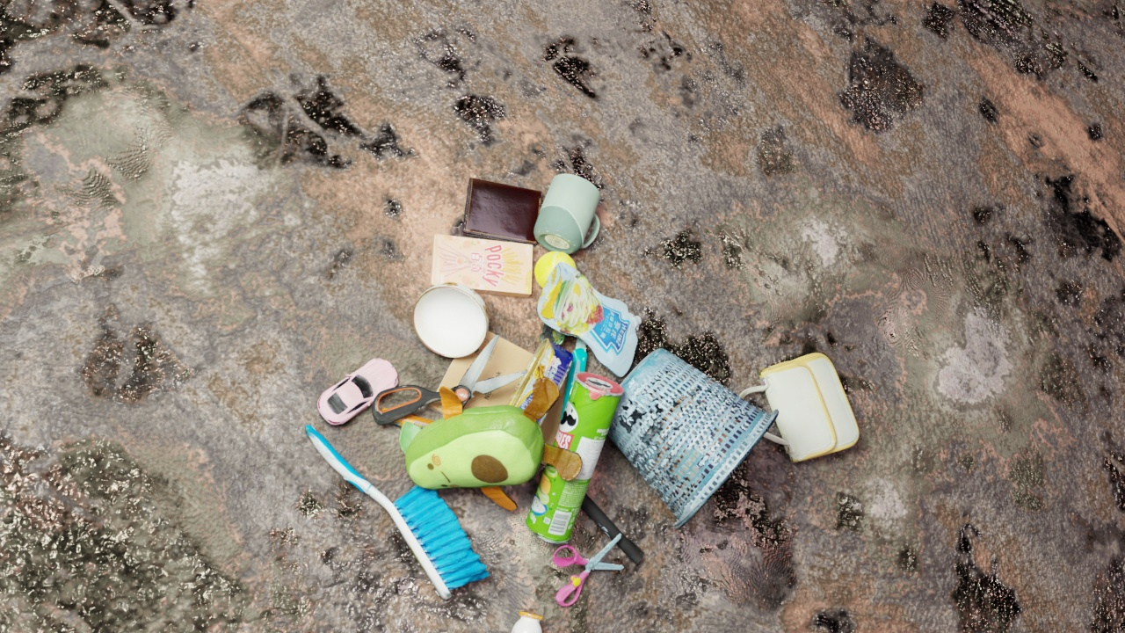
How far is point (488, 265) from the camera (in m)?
1.242
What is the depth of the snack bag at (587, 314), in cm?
124.4
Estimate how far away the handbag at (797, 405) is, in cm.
131.0
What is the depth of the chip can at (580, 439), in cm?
112.9
